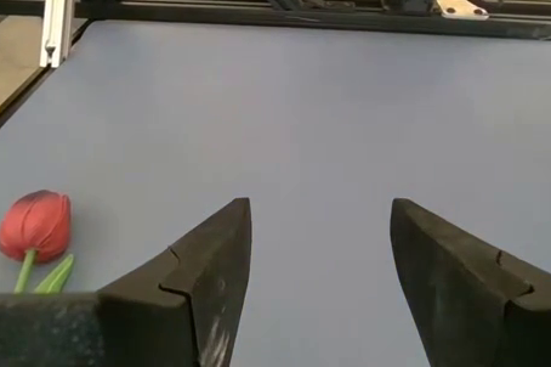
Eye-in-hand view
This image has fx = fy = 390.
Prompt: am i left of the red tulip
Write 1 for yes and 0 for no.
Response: 0

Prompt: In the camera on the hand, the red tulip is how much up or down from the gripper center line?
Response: 6.7 centimeters down.

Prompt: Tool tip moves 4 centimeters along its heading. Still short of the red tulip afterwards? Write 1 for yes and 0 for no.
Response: 1

